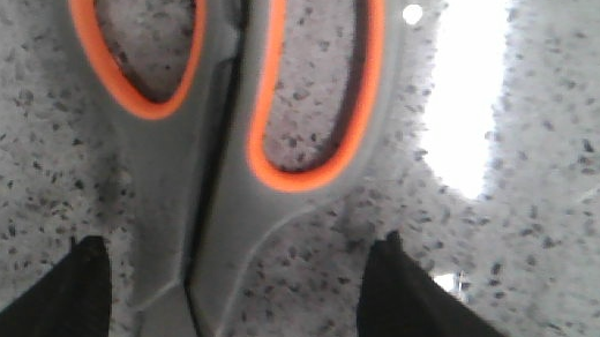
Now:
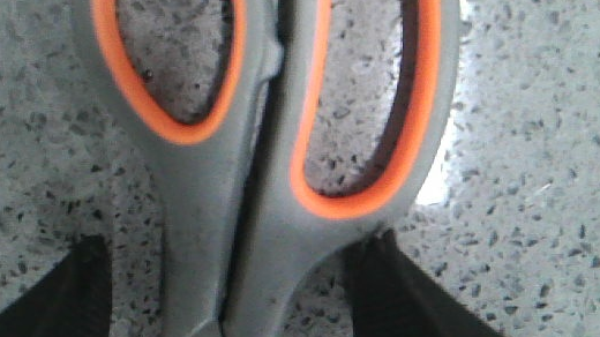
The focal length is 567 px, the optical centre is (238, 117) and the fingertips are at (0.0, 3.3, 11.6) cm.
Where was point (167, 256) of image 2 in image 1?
[137, 222]
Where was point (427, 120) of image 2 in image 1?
[373, 101]
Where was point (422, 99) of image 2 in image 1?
[369, 82]
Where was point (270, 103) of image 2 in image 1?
[233, 84]
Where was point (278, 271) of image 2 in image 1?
[237, 240]
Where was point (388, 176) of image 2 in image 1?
[340, 153]
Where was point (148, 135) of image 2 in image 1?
[119, 110]
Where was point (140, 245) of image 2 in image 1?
[117, 213]
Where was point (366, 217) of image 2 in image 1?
[318, 191]
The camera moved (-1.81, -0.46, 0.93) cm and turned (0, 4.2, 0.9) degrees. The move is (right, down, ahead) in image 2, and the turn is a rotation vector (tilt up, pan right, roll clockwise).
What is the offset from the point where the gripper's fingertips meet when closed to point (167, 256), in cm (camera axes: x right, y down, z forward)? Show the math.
Match in image 1: (137, 222)
Lens distortion: small
Corrected for the turn = (137, 222) rotated by (0, -4.2, -0.9) degrees = (95, 226)
Disparity in x = 95 - 167 = -72 px
Pixels from centre = 95 - 238 = -143 px
Depth = (focal length × move right - pixels from centre × move ahead) / disparity = (567 × (-1.81) - (-143) × 0.93) / (-72) = (-1026.27 - (-132.99)) / (-72) = -893.28 / (-72) = 12.4 cm
Right of the camera = (x - centre x) × depth / focal length = (167 - 238) × 12.4 / 567 = -1.6 cm
Down from the camera = (y - centre y) × depth / focal length = (256 - 117) × 12.4 / 567 = 3.0 cm
Offset = (right, down, depth) - fingertips = (-1.6, 3.0, 12.4) - (0.0, 3.3, 11.6) = (-1.6, -0.3, 0.8) cm
Between the fingers? maybe
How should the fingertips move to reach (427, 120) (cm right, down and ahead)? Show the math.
Match in image 1: (373, 101)
Lens distortion: small
Corrected for the turn = (373, 101) rotated by (0, -4.2, -0.9) degrees = (329, 99)
Disparity in x = 329 - 427 = -98 px
Pixels from centre = 329 - 238 = 91 px
Depth = (focal length × move right - pixels from centre × move ahead) / disparity = (567 × (-1.81) - 91 × 0.93) / (-98) = (-1026.27 - 84.63) / (-98) = -1110.9 / (-98) = 11.3 cm
Right of the camera = (x - centre x) × depth / focal length = (427 - 238) × 11.3 / 567 = 3.8 cm
Down from the camera = (y - centre y) × depth / focal length = (120 - 117) × 11.3 / 567 = 0.1 cm
Offset = (right, down, depth) - fingertips = (3.8, 0.1, 11.3) - (0.0, 3.3, 11.6) = (3.8, -3.2, -0.3) cm
Between the fingers? no
